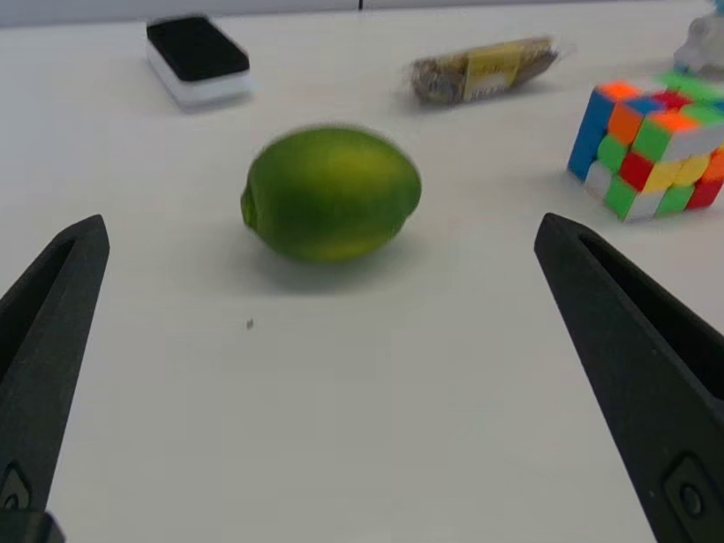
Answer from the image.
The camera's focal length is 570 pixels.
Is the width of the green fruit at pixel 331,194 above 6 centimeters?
yes
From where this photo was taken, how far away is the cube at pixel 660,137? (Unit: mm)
Depth: 277 millimeters.
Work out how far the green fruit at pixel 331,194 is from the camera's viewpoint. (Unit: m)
It's 0.255 meters away.
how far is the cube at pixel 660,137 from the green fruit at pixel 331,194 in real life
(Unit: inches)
They're about 6.6 inches apart.
